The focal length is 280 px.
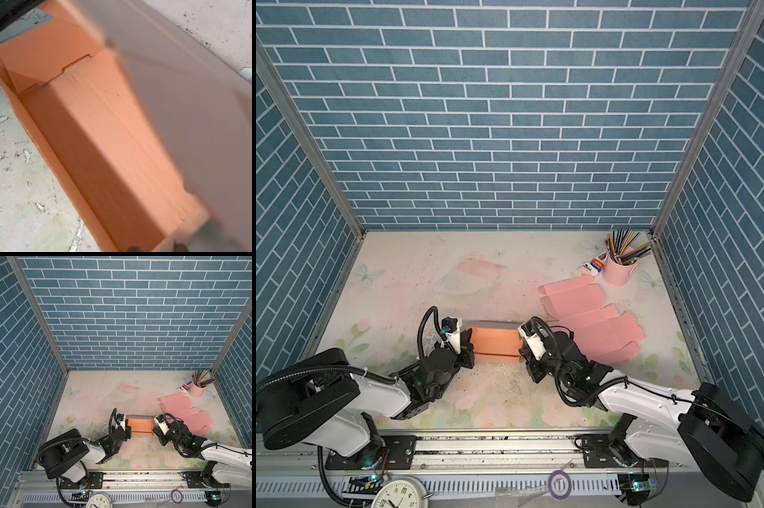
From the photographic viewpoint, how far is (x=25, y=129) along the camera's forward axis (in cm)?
21.1

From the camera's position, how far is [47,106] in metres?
0.223

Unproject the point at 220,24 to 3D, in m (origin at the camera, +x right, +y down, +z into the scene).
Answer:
(0.082, -0.082, 0.227)

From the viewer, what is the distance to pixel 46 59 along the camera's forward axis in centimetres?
21.8

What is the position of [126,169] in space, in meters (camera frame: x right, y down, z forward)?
(0.002, 0.026, 0.193)

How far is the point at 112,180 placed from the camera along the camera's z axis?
192mm

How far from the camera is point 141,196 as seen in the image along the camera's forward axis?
0.184 meters

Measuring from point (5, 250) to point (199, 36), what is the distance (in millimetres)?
201

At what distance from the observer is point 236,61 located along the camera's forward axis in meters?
0.209

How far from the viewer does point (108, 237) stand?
0.179 m

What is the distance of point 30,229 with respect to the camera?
193 millimetres

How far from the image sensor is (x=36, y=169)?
20.9 centimetres

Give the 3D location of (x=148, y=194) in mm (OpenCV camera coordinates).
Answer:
(16, 40, 184)
